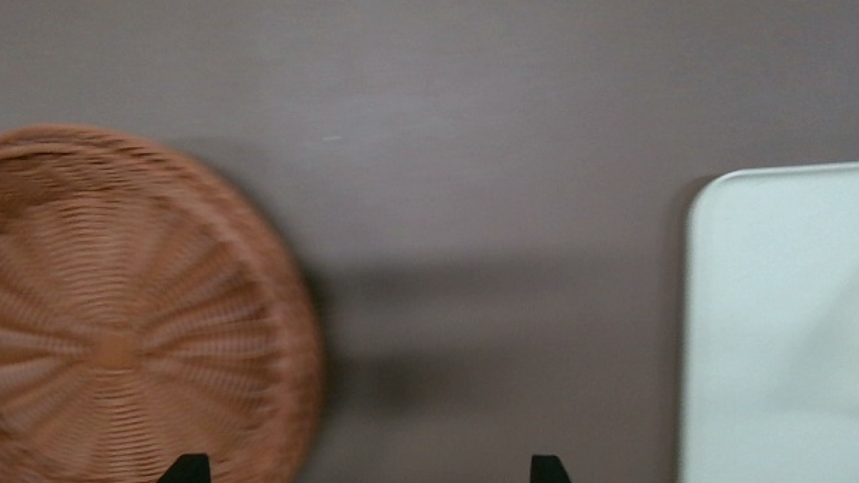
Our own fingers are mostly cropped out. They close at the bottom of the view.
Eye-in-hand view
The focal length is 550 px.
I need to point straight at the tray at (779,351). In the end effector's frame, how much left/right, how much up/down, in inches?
11.2 inches to the right / 1.4 inches down
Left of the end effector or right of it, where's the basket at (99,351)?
left
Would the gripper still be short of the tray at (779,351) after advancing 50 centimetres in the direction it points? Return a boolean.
false
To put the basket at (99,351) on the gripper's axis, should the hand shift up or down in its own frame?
down
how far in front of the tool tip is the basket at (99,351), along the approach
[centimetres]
22.2 centimetres
